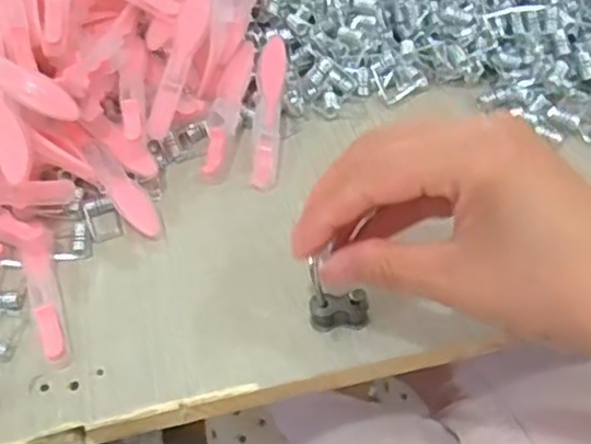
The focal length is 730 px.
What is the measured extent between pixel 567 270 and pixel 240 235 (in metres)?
0.154

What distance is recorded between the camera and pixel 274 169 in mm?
345

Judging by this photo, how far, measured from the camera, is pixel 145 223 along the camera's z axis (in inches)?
12.94

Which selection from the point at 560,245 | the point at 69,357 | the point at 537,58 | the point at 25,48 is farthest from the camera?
the point at 537,58

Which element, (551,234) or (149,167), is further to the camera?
(149,167)

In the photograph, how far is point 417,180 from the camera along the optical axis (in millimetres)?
228

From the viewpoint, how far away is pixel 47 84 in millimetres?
320

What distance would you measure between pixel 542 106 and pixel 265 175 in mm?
139

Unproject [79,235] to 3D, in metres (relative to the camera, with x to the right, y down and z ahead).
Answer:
(-0.096, 0.006, 0.324)

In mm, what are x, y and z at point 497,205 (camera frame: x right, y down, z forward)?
(60, -5, 219)

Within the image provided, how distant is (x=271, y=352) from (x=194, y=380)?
0.108ft

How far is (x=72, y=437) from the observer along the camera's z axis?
282 mm

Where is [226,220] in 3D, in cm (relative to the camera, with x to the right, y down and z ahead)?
(-3.2, 0.0, 33.4)

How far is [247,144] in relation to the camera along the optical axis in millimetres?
359

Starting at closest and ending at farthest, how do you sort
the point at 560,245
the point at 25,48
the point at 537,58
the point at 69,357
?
the point at 560,245 < the point at 69,357 < the point at 25,48 < the point at 537,58

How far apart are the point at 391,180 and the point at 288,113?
0.486 ft

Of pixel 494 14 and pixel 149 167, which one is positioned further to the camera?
pixel 494 14

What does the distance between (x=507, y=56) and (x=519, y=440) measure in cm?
18.5

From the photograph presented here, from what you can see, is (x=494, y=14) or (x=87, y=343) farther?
(x=494, y=14)

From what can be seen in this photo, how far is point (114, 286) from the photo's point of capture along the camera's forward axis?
0.315m

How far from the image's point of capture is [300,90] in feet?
1.211

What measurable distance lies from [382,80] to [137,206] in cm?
14.0

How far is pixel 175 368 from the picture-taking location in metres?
0.291
